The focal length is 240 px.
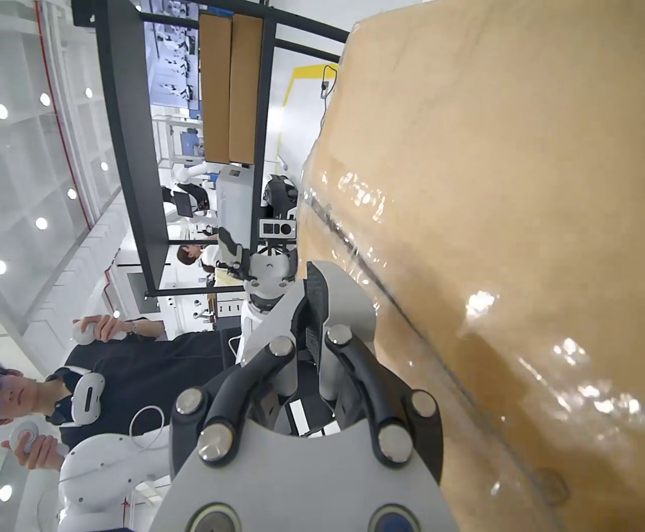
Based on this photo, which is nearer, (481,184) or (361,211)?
(481,184)

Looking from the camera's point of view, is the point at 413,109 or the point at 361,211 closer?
the point at 413,109

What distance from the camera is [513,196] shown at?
79 millimetres

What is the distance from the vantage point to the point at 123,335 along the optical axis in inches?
28.69

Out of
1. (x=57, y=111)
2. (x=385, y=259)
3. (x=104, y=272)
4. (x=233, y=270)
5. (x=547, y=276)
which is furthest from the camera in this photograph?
(x=104, y=272)

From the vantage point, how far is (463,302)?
0.320 feet

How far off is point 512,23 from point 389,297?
0.410 ft

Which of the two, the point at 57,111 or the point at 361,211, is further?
the point at 57,111

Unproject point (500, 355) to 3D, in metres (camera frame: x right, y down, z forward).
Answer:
(0.066, 0.032, 0.085)

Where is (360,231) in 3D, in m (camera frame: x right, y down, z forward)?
(0.028, -0.021, 0.159)

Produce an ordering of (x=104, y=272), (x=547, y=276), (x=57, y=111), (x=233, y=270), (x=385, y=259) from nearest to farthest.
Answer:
(x=547, y=276) < (x=385, y=259) < (x=233, y=270) < (x=57, y=111) < (x=104, y=272)

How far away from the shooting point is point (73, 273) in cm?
323.9

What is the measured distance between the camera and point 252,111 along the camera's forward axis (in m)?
0.543

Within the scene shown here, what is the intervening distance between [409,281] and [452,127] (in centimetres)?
7.2

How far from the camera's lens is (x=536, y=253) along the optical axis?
0.074 m

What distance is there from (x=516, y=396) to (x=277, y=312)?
91 millimetres

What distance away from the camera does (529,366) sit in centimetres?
7.6

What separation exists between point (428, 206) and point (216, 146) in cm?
60.4

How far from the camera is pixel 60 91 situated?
9.290 feet

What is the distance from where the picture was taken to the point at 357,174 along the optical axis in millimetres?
160

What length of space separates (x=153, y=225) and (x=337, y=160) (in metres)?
0.775

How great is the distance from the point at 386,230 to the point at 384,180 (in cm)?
2.9

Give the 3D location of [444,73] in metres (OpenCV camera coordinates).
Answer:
(0.055, -0.082, 0.099)
